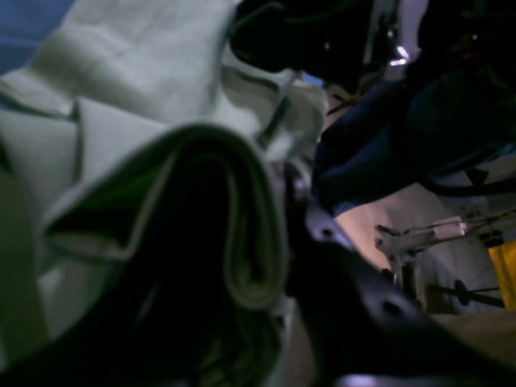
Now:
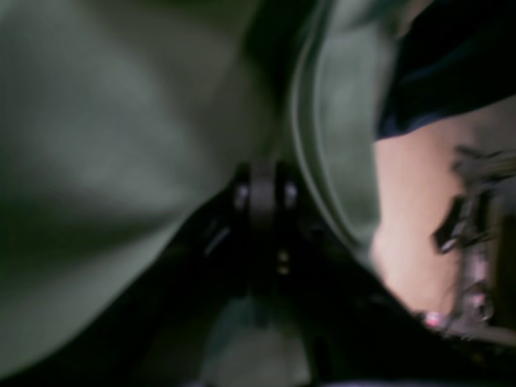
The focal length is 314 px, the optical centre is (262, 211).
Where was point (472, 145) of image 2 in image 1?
[388, 226]
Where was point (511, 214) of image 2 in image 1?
[432, 282]
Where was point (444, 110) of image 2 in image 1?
[358, 199]
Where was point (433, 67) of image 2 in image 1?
[345, 166]
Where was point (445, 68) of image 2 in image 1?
[354, 167]
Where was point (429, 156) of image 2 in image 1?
[355, 236]
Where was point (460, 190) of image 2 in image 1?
[386, 264]
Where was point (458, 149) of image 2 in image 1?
[378, 229]
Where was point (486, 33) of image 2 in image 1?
[379, 142]
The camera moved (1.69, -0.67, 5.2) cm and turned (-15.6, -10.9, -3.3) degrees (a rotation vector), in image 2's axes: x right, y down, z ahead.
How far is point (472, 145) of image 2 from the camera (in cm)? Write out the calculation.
Match in image 1: (388, 226)
Lens distortion: small
Corrected for the turn = (388, 226) rotated by (15.6, 10.9, 3.3) degrees = (470, 146)
Parallax in x = 470 - 472 = -2 px, too small to triangulate
Estimated depth: about 185.9 cm
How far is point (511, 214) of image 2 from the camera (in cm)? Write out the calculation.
Match in image 1: (432, 282)
Lens distortion: small
Corrected for the turn = (432, 282) rotated by (15.6, 10.9, 3.3) degrees = (510, 211)
Parallax in y = 211 - 214 = -3 px, too small to triangulate
Estimated depth: about 205.6 cm
